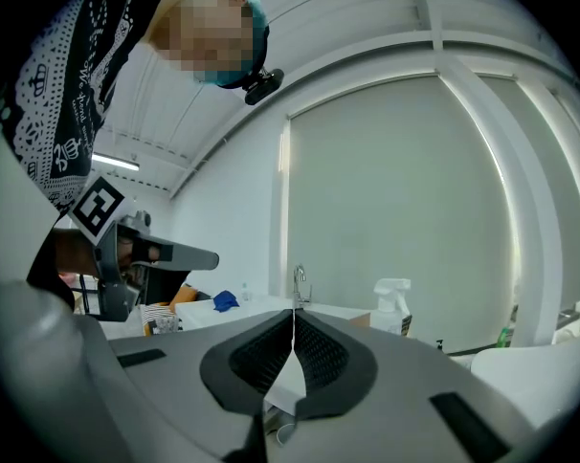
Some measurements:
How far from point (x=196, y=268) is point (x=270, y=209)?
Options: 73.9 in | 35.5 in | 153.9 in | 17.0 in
35.5 in
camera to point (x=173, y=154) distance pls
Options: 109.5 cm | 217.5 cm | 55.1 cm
217.5 cm
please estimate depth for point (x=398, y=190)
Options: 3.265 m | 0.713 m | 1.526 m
0.713 m
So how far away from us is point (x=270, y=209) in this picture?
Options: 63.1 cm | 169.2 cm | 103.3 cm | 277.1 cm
103.3 cm
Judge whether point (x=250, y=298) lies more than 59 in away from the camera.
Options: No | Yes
No
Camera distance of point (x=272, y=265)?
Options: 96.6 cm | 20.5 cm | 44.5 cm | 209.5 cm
96.6 cm
